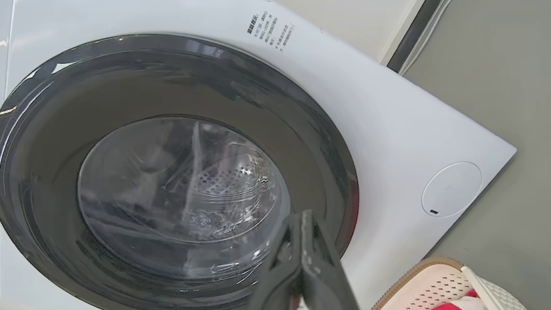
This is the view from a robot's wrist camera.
Input: i need the depth for the spot at pixel <330, 67>
(in inches)
Output: 17.2
Input: Give the depth of the spot at pixel <254, 177> relative to the camera. (in inches)
Output: 20.2
Input: Work out how far the spot at pixel <85, 132> is from the camera's viewpoint. (in inches)
Output: 16.0
Input: What's nearer the camera in this picture, the spot at pixel <417, 197> or the spot at pixel <427, 13>?
Output: spot at pixel <417, 197>
Input: What's the range from the camera to the spot at pixel <248, 125>? (in inches)
Output: 16.4
